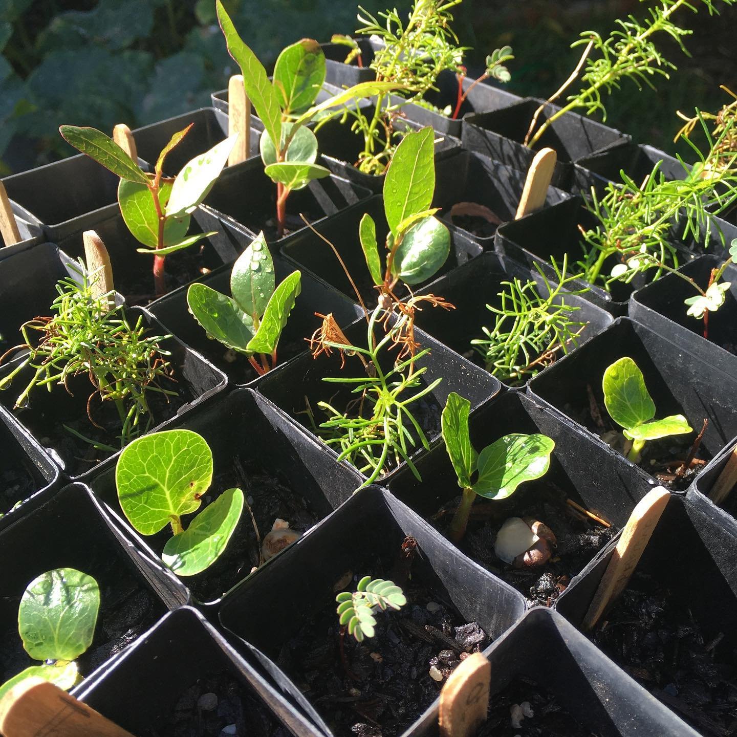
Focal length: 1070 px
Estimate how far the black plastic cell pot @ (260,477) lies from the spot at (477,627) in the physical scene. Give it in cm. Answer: That's roughly 7.2 cm.
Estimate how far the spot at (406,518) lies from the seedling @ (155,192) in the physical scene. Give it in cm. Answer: That's roughly 11.2 cm.
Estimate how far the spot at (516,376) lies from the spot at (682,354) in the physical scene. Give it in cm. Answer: That's roughly 4.5 cm.
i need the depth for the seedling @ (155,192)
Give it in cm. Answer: I'd say 28.6 cm.
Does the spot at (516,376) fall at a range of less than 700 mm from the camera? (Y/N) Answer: Y
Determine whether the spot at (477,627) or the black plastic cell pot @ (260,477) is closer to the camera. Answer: The spot at (477,627) is nearer the lens.
